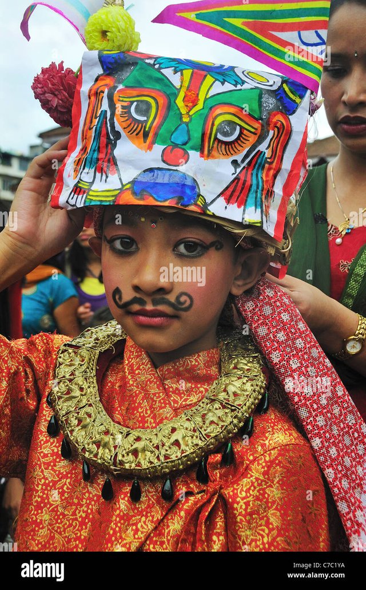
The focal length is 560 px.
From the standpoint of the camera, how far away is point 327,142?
34.2ft

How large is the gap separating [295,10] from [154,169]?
0.66 meters

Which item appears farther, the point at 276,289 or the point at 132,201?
the point at 276,289

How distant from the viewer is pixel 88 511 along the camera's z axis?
1.69 metres

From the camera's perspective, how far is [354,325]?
210cm

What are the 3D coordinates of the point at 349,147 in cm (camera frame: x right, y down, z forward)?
(69, -61, 231)

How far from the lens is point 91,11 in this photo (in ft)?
5.69

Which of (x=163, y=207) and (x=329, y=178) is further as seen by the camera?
(x=329, y=178)

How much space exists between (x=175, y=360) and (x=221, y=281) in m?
0.32

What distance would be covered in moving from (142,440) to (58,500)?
34cm

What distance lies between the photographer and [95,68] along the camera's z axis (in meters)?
1.67

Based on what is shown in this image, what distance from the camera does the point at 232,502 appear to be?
1583mm

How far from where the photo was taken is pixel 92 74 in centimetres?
167

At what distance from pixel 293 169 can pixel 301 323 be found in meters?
0.50

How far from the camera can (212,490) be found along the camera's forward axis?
5.31ft

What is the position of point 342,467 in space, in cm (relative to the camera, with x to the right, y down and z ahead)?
(48, 52, 169)

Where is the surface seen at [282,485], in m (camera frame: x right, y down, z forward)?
(0.29, 0.55, 1.61)

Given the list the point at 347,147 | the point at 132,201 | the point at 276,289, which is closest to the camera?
the point at 132,201

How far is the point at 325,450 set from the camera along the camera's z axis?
1684mm

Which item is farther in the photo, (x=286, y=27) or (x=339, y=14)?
(x=339, y=14)

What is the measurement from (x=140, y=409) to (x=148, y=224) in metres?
0.60

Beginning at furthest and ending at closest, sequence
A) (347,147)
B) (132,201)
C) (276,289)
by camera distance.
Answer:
(347,147) > (276,289) > (132,201)

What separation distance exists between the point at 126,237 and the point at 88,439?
0.62 m
